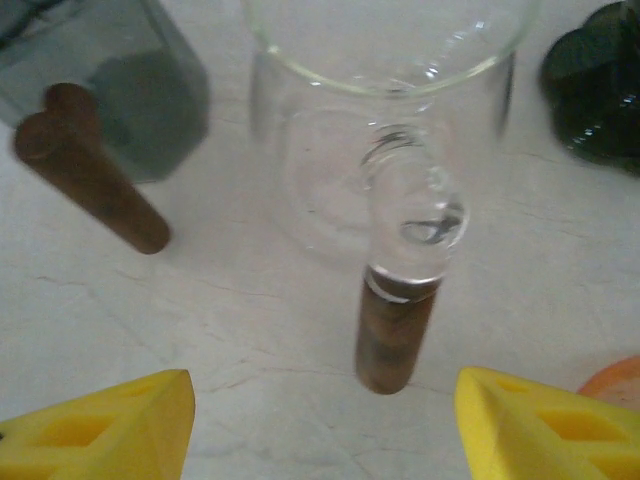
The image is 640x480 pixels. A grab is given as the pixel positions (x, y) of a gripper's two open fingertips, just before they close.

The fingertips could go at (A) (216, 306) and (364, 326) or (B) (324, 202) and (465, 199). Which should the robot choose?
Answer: B

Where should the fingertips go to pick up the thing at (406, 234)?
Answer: [[325, 277], [478, 282]]

